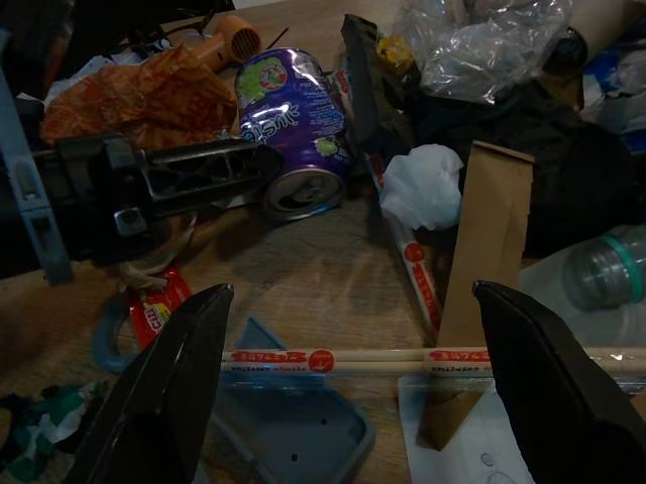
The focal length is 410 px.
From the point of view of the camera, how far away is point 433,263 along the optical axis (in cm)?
20.3

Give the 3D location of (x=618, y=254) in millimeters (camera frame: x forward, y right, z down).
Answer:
(154, 112, 7)

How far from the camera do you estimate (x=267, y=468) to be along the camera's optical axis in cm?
15.7

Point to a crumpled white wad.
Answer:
[424,186]

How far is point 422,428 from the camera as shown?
0.507 ft

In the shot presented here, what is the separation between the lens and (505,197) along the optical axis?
178 mm

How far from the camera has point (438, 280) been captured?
0.196 metres

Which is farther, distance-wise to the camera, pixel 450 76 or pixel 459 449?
pixel 450 76

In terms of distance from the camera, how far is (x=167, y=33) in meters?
0.504

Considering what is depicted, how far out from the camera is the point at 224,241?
258 millimetres

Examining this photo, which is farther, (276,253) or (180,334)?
(276,253)

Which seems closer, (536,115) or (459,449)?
(459,449)

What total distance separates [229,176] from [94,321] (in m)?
0.138

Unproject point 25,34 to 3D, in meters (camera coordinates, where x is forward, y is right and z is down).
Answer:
(0.154, -0.113, -0.076)

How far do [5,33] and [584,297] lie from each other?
9.46 inches

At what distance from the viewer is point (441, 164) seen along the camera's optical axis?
7.32 inches

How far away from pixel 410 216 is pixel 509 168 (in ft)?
0.158

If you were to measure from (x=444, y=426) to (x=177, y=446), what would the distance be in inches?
4.53
